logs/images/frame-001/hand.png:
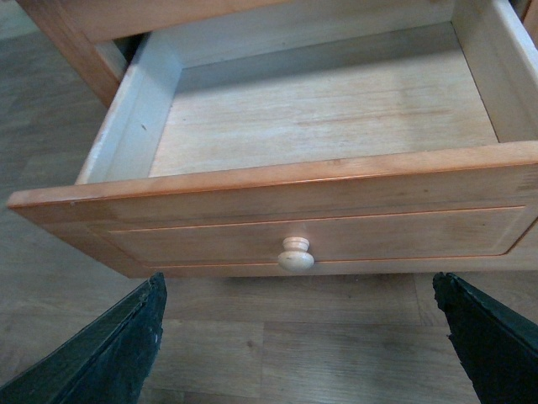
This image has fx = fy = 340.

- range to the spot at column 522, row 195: 172 millimeters
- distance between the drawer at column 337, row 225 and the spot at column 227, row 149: 178 millimeters
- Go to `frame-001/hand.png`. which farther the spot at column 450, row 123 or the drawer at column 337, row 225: the spot at column 450, row 123
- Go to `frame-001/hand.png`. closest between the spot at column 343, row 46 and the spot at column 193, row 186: the spot at column 193, row 186
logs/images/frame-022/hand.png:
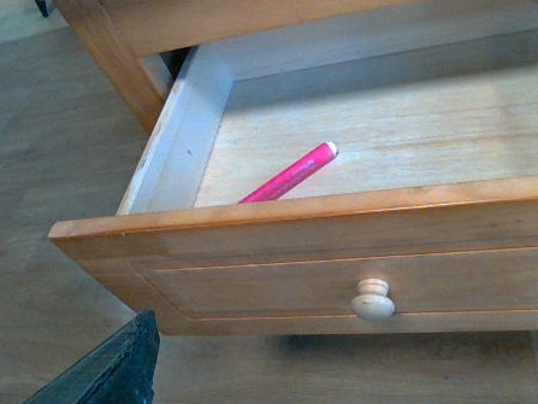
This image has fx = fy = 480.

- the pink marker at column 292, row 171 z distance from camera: 397 millimeters
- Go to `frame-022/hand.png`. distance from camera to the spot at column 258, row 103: 484 millimeters
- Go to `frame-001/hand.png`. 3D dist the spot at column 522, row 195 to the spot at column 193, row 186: 174 millimeters
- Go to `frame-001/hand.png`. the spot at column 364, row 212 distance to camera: 193 millimeters
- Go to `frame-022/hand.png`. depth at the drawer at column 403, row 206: 217 millimeters
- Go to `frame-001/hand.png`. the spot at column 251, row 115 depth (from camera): 362 millimeters
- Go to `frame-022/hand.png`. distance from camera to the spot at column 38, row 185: 1131 millimeters
